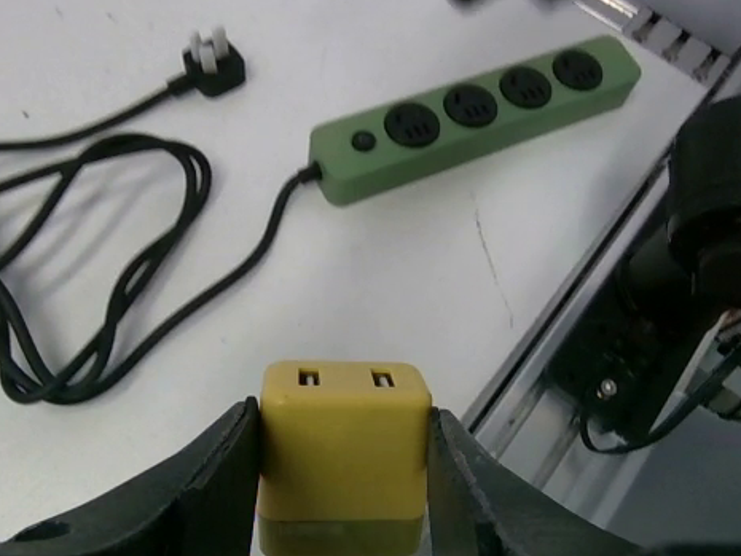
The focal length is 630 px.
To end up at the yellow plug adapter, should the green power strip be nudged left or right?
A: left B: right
A: left
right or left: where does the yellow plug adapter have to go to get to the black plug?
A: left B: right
A: left
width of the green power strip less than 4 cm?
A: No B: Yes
A: No
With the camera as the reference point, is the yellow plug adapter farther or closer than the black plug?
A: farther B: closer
B: closer
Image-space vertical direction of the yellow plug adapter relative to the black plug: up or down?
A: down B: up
A: down
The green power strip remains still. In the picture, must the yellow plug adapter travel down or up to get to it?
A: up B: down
A: up
